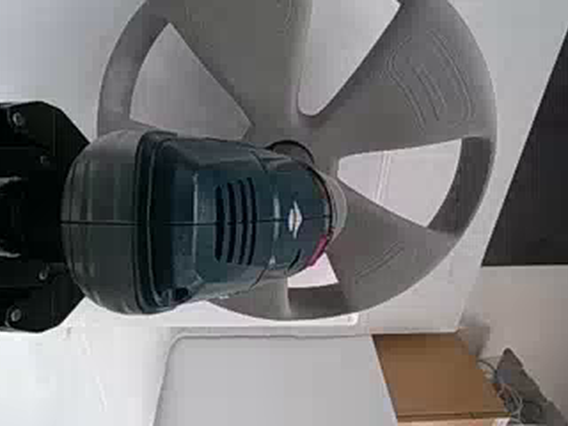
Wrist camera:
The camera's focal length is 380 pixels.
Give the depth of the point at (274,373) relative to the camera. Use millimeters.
roughly 1179 millimeters

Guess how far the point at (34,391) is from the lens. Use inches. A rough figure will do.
roughly 18 inches

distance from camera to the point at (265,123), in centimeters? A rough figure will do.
roughly 27 centimeters

